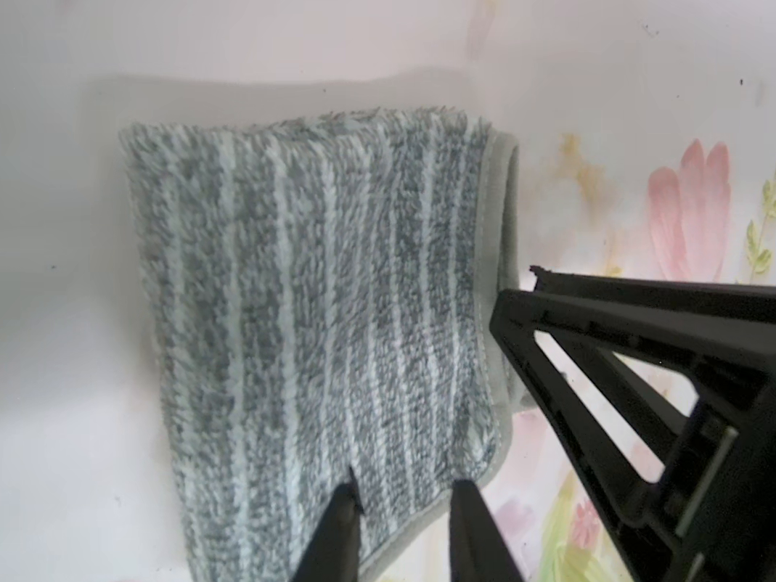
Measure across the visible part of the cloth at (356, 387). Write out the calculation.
True size ≈ 14.2 cm
Edges: (314, 118), (384, 565)
Size in the image = √((384 − 314)² + (565 − 118)²) = 452 px
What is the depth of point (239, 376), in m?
0.133
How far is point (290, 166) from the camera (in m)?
0.129
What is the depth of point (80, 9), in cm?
12.2
